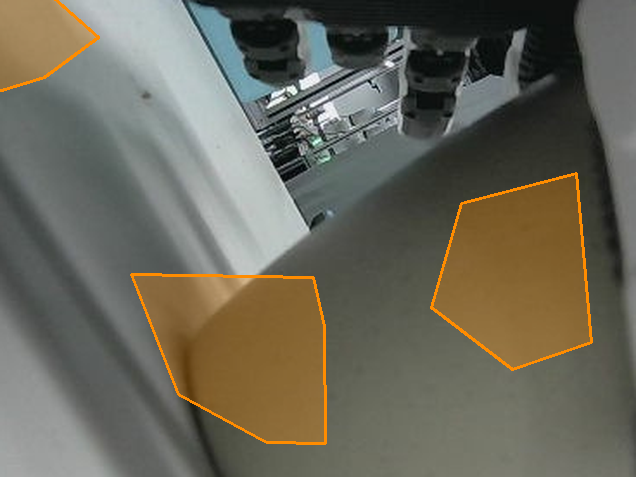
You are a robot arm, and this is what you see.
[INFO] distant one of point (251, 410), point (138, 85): point (138, 85)
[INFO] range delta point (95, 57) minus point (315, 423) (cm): 8
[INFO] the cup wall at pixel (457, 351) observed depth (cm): 11
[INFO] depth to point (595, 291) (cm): 10
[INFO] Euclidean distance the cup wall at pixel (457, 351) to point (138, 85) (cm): 16
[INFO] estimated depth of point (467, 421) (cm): 11
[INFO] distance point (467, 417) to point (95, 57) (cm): 14
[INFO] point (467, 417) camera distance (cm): 11
